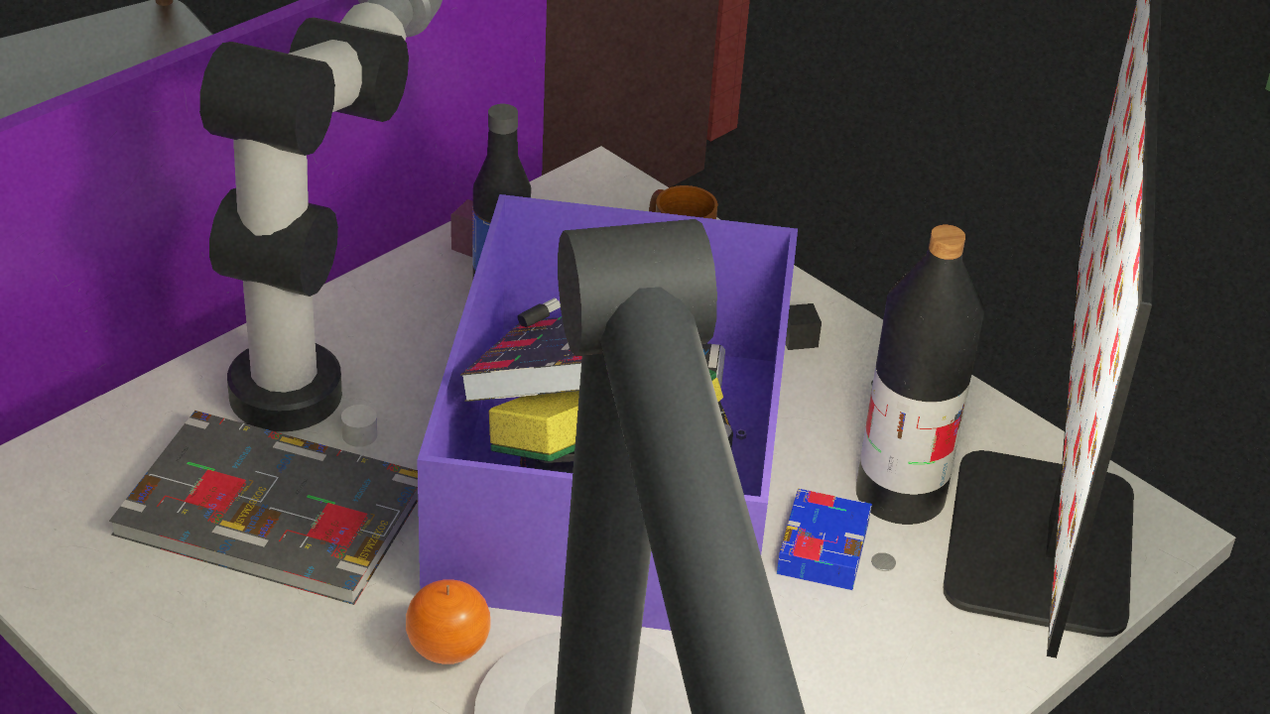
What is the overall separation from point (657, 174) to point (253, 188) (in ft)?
6.320

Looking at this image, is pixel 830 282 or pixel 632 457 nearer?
pixel 632 457

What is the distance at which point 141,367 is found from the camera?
7.296 feet

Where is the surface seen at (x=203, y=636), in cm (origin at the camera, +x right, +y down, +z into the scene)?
(-38.0, 24.6, 179.9)

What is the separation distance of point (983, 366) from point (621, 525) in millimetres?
2255

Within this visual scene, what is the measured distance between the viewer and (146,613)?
1.816 m

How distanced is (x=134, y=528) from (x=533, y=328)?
41.7cm

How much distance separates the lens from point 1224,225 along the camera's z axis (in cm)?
379.0

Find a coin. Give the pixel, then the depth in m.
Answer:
(883, 561), 1.911 m

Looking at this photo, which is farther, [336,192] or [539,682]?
[336,192]

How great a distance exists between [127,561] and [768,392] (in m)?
0.659

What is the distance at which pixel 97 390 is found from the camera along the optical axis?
2.193 metres

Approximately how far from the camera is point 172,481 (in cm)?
192.1

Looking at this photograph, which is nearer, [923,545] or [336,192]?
[923,545]

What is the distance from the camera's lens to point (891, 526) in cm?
195.2

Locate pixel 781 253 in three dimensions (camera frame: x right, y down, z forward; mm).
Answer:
(146, -104, 2041)

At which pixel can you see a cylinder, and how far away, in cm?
[359, 425], 198.5 cm

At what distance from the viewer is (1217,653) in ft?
9.692

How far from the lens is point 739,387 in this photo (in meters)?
2.095
